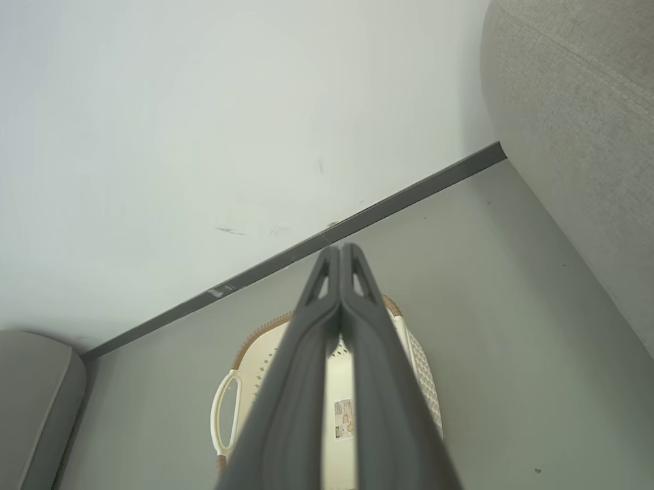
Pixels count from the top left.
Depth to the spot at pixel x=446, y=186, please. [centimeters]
65.7 centimeters
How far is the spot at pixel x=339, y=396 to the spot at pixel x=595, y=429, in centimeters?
32.4 centimeters
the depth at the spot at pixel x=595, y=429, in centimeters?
36.1 centimeters
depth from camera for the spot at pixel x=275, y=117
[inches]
20.6 inches
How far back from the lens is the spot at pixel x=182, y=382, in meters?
0.795 meters
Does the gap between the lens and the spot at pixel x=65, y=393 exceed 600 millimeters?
yes
